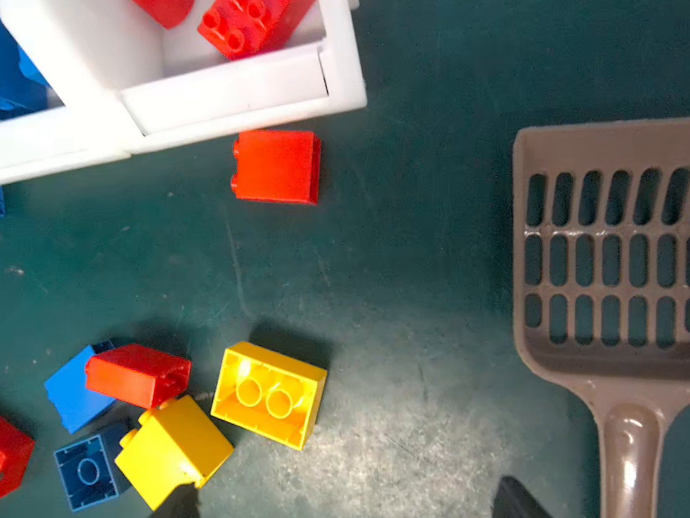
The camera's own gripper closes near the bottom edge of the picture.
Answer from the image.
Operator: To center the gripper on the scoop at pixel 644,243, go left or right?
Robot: Right
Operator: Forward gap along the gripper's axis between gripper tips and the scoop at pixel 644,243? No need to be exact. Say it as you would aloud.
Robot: Eleven centimetres
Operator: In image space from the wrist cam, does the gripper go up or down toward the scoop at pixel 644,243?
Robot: Up
